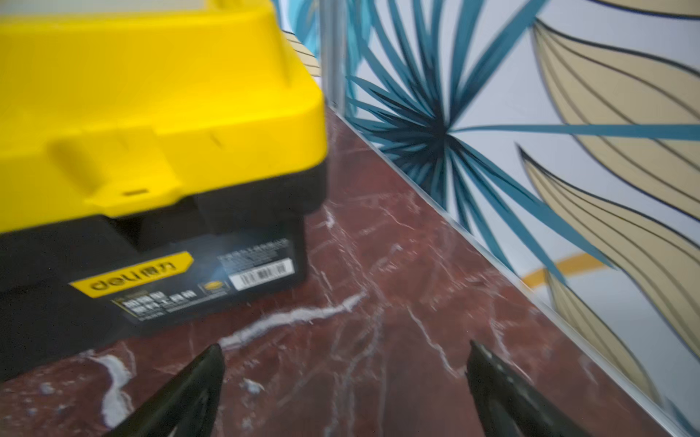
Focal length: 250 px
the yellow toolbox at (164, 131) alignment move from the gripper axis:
left 6cm / up 7cm
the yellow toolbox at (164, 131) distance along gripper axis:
2cm
